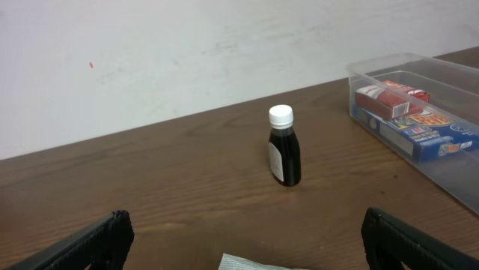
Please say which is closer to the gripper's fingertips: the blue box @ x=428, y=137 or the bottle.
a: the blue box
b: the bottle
b
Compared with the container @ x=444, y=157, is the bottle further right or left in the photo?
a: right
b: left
b
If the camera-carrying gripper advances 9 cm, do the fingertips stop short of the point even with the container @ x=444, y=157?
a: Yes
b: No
a
